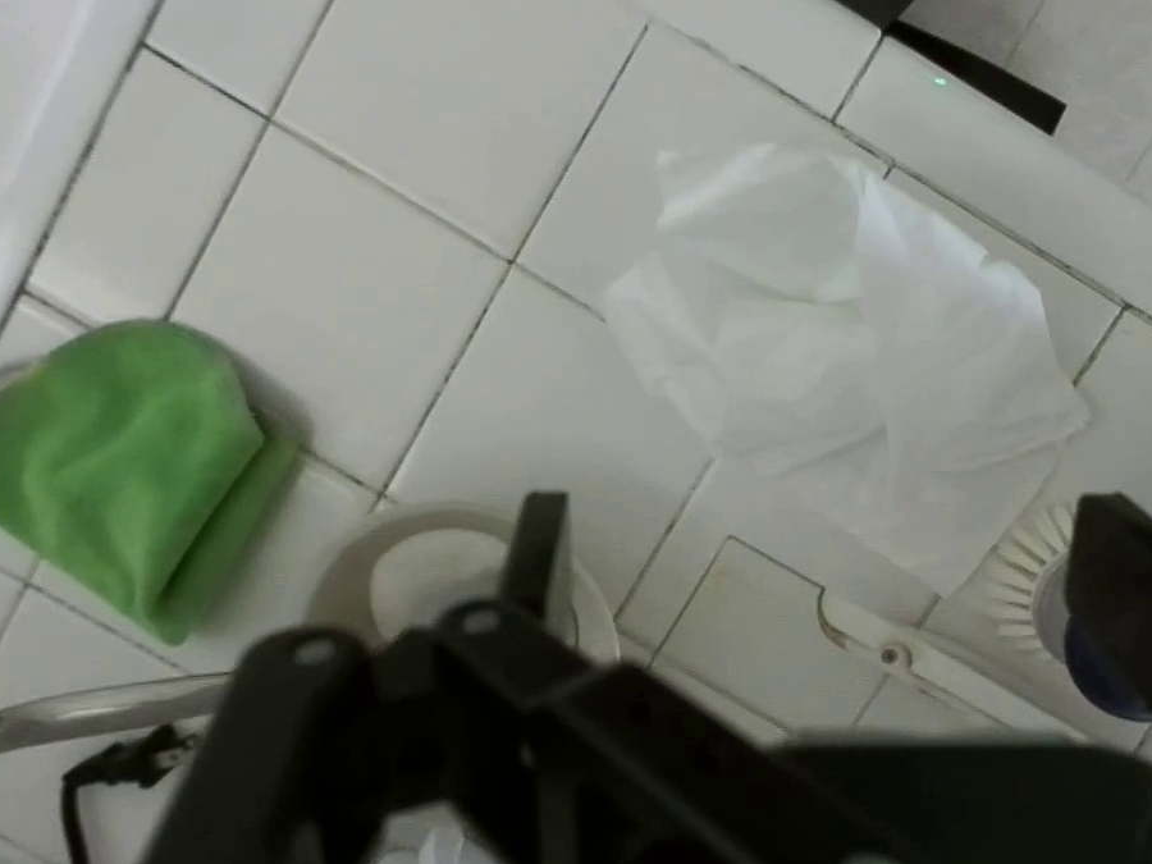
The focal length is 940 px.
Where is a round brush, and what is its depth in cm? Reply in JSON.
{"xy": [1033, 588], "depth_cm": 38.6}
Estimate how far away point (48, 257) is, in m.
0.38
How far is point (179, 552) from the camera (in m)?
0.36
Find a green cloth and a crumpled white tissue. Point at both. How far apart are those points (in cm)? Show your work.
Green cloth: at (120, 458), depth ~ 37.2 cm
Crumpled white tissue: at (848, 344), depth ~ 33.7 cm
Gap in the image plane ~ 28.4 cm
Depth gap = 37.2 - 33.7 = 3.5 cm
Total distance = sqrt(gap in the image plane**2 + depth gap**2) = sqrt(28.4**2 + 3.5**2) = 28.6 cm
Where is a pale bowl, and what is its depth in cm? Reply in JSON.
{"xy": [599, 612], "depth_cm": 39.8}
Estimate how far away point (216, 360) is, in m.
0.38
